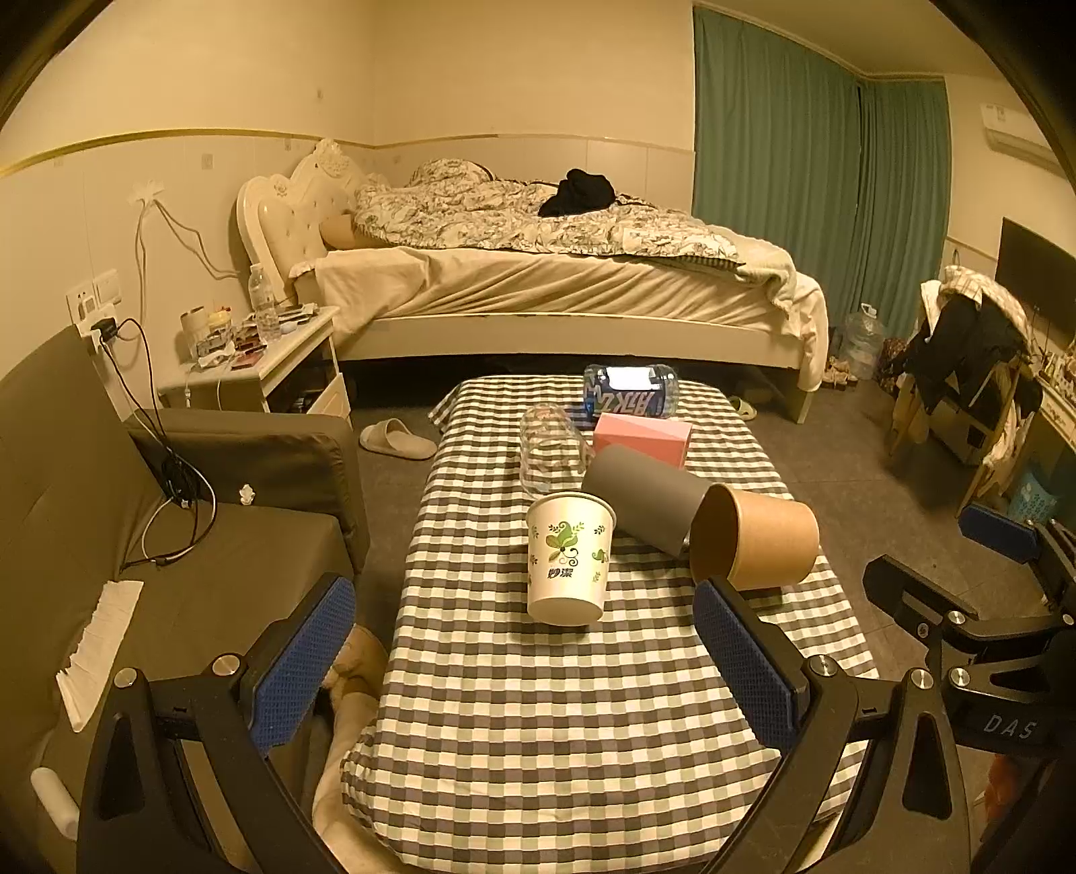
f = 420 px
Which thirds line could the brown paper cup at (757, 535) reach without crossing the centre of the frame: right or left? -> right
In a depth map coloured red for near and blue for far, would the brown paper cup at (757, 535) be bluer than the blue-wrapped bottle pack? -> no
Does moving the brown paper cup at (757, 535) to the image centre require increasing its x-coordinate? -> no
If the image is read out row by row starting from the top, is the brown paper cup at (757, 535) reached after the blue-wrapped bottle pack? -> yes
